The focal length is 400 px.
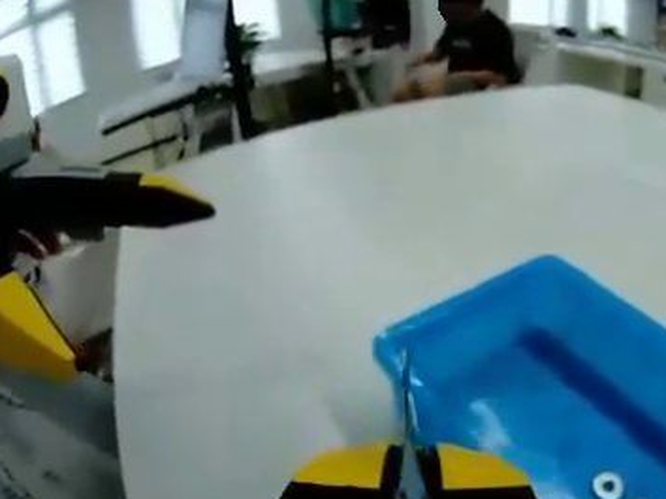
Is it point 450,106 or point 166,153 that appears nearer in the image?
point 450,106

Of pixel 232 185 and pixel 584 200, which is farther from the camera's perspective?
pixel 232 185

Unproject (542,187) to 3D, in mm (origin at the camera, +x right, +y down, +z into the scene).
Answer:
(236, -72, 403)

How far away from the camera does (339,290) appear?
301 millimetres

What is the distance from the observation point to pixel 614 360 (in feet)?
0.552

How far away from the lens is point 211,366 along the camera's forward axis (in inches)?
9.90

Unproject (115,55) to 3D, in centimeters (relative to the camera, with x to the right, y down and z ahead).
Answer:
(-216.7, -179.5, 307.8)

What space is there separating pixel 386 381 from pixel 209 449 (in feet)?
0.363

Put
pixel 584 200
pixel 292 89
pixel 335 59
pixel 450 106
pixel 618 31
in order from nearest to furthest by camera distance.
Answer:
pixel 584 200 → pixel 450 106 → pixel 335 59 → pixel 292 89 → pixel 618 31

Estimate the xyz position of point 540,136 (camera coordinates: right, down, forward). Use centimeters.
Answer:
(32.7, -18.4, 55.6)

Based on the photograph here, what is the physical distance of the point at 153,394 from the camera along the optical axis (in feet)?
0.766

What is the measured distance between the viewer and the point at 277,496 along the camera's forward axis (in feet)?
0.554

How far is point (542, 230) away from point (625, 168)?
244 mm

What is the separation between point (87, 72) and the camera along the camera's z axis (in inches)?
119.82

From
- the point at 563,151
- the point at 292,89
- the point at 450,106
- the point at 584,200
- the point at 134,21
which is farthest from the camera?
the point at 134,21

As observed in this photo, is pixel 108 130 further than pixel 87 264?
No

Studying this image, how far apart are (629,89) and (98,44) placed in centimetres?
494.4

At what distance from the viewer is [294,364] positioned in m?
0.244

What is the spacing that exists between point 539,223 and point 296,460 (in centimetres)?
29.9

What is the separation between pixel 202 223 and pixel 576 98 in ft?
2.916

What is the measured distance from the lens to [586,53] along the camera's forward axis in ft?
7.751

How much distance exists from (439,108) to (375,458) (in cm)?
77.7

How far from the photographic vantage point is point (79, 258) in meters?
0.795
